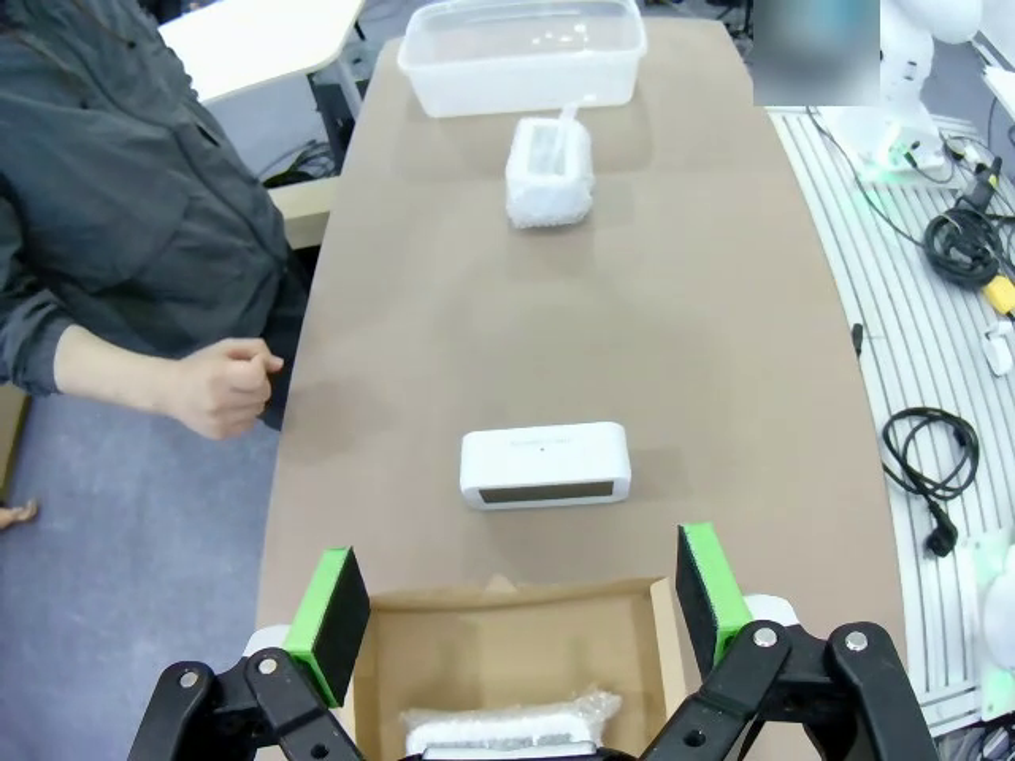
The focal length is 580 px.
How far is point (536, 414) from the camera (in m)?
0.541
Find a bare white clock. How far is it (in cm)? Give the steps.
Pixel: (543, 466)
Edge pixels: (461, 472), (628, 461)
Apparent size = √((628 − 461)² + (472 − 461)²) = 167 px
Physical size ≈ 13.1 cm
Distance from the camera = focal length × physical size ÷ apparent size = 580 × 13.1 ÷ 167 = 45.5 cm
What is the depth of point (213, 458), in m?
1.611
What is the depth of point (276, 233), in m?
0.775
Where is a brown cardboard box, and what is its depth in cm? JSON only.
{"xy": [405, 653], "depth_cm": 45.6}
